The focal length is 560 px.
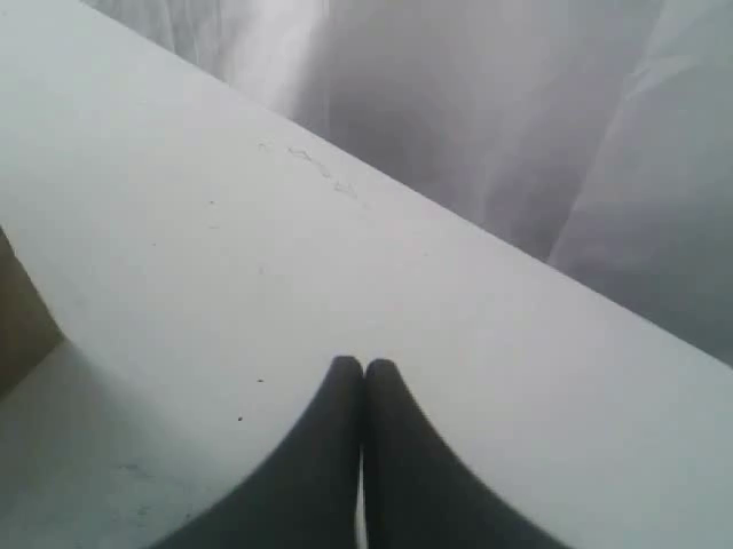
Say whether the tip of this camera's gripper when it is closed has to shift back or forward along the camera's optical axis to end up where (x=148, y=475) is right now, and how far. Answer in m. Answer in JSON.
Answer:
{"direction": "forward", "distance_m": 0.146}

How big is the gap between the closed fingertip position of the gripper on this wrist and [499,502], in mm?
54

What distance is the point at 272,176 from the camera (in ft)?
1.375

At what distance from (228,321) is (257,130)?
0.614 ft

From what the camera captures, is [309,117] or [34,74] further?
[309,117]

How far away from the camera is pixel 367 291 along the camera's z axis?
1.166ft

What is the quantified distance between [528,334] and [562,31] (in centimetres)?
19.9

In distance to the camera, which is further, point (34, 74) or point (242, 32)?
point (242, 32)

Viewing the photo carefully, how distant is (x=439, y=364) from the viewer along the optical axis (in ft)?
1.067

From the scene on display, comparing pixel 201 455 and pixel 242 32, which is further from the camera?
pixel 242 32

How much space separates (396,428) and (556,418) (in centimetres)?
25.2

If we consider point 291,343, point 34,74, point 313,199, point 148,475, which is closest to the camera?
point 148,475

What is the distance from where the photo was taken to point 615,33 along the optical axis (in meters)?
0.356

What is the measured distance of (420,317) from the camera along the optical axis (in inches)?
13.64

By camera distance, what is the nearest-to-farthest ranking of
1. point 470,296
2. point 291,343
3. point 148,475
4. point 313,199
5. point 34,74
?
point 148,475, point 291,343, point 470,296, point 313,199, point 34,74

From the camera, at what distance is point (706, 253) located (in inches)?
15.65

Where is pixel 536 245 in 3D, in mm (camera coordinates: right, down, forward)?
(144, -5, 473)

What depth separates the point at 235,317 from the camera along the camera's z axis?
33.1 cm

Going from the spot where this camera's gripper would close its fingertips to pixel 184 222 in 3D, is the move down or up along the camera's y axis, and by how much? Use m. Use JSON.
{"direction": "up", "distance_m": 0.051}

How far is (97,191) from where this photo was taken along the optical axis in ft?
1.265

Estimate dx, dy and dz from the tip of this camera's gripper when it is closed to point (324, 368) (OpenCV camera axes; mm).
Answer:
(-22, 34, 194)

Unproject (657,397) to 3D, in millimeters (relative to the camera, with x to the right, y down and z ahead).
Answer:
(168, 84, 327)

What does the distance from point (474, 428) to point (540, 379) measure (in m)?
0.054

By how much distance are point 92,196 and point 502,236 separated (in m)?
0.321

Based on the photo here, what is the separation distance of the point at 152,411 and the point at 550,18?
33.7 centimetres

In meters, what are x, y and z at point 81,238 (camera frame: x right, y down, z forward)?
(-0.177, -0.008, 0.357)

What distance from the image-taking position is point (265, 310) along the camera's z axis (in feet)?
1.104
